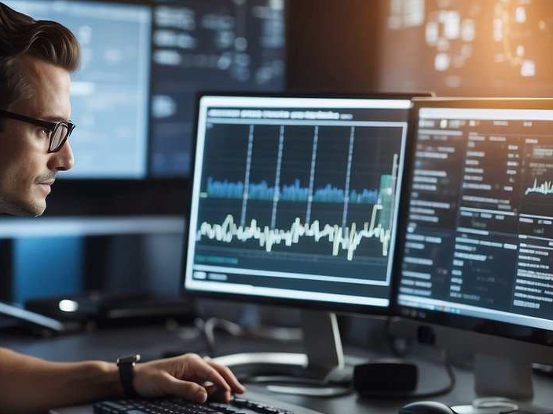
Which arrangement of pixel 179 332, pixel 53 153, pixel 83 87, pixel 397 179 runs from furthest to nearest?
pixel 83 87, pixel 179 332, pixel 397 179, pixel 53 153

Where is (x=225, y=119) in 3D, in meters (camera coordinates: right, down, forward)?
(-0.09, -0.15, 1.60)

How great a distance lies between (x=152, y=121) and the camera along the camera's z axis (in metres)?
2.69

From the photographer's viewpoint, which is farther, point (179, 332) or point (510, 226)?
point (179, 332)

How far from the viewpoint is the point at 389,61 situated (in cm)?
231

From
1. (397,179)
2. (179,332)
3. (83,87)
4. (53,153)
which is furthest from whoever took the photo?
(83,87)

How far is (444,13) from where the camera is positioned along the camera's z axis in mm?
2088

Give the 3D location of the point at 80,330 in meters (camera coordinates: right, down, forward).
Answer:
(-0.42, 0.27, 1.92)

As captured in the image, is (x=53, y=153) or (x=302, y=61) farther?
(x=302, y=61)

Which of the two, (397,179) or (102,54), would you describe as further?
(102,54)

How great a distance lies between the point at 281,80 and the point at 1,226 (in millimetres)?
1123

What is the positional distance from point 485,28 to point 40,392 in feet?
4.05

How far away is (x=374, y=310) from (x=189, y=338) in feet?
1.79

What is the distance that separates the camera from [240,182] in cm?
158

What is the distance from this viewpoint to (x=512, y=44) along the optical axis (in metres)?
1.91

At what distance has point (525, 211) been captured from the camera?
4.31ft

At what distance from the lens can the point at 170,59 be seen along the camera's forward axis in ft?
9.07

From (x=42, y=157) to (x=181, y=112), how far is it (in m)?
1.61

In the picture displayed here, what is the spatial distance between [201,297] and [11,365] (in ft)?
1.27

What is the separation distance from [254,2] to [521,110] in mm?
1760

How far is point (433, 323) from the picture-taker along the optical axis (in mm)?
1396

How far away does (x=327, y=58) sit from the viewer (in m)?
2.76

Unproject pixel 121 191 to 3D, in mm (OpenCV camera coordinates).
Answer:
(-490, -49, 2829)
